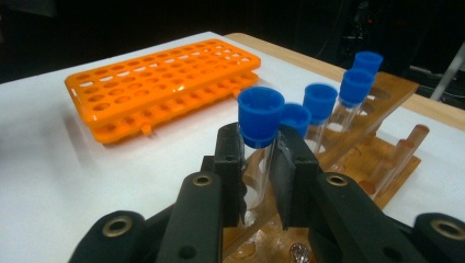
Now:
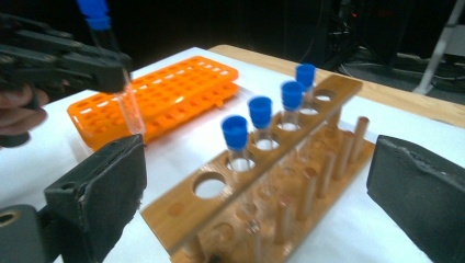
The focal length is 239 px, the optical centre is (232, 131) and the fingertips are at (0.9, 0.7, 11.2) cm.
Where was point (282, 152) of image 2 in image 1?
[334, 156]
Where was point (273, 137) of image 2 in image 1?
[322, 138]
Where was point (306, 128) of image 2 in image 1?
[360, 131]
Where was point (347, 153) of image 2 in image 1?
[400, 165]
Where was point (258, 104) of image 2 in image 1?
[319, 92]
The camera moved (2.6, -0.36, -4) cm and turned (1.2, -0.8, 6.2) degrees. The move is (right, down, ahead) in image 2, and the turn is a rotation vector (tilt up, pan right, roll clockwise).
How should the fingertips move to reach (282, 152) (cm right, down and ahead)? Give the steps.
Match in image 1: (334, 156)
Lens distortion: small
Without the rotation = (334, 156) rotated by (-1.2, 0.8, -6.2) degrees = (341, 150)
Parallax in x = 341 - 282 = 59 px
Pixels from centre = 341 - 232 = 109 px
Depth = (focal length · move right - pixels from centre · move ahead) / parallax = (239 · 2.6 - 109 · (-4)) / 59 = (621.4 - (-436)) / 59 = 1057.4 / 59 = 17.9 cm
Right of the camera = (x - centre x) · depth / focal length = (282 - 232) · 17.9 / 239 = 3.7 cm
Down from the camera = (y - centre y) · depth / focal length = (152 - 131) · 17.9 / 239 = 1.6 cm
From the fingertips = (right, down, depth) - fingertips = (3.7, 1.6, 17.9) - (0.9, 0.7, 11.2) = (2.8, 0.9, 6.7) cm
Would the fingertips close on that exact spot? no
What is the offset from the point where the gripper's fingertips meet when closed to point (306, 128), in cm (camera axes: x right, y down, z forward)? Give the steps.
Match in image 1: (360, 131)
Lens distortion: small
Without the rotation = (360, 131) rotated by (-1.2, 0.8, -6.2) degrees = (364, 122)
Parallax in x = 364 - 306 = 58 px
Pixels from centre = 364 - 232 = 132 px
Depth = (focal length · move right - pixels from centre · move ahead) / parallax = (239 · 2.6 - 132 · (-4)) / 58 = (621.4 - (-528)) / 58 = 1149.4 / 58 = 19.8 cm
Right of the camera = (x - centre x) · depth / focal length = (306 - 232) · 19.8 / 239 = 6.1 cm
Down from the camera = (y - centre y) · depth / focal length = (128 - 131) · 19.8 / 239 = -0.2 cm
From the fingertips = (right, down, depth) - fingertips = (6.1, -0.2, 19.8) - (0.9, 0.7, 11.2) = (5.2, -0.9, 8.6) cm
Would the fingertips close on that exact spot? no
